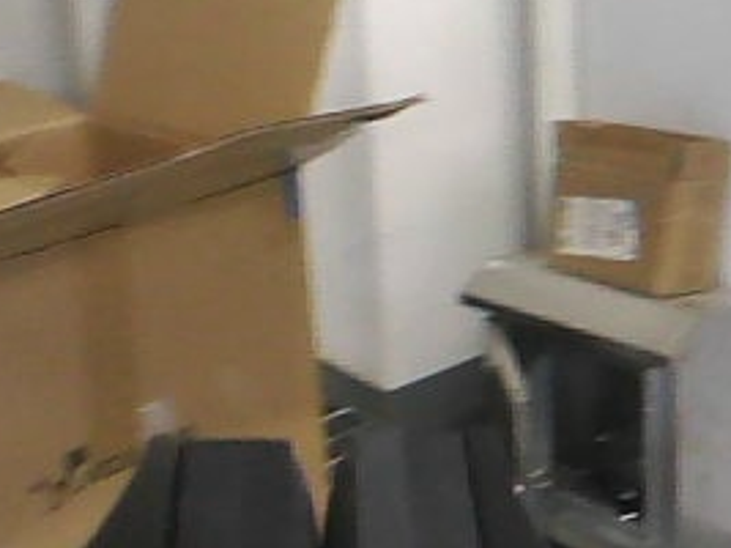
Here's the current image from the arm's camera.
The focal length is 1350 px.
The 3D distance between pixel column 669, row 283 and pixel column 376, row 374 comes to 2 feet.
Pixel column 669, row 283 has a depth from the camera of 6 feet.
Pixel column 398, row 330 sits 7 feet from the camera.
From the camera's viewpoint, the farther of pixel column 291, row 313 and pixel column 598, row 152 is pixel column 598, row 152.
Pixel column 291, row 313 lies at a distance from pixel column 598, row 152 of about 2 feet.
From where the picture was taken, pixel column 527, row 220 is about 7 feet away.
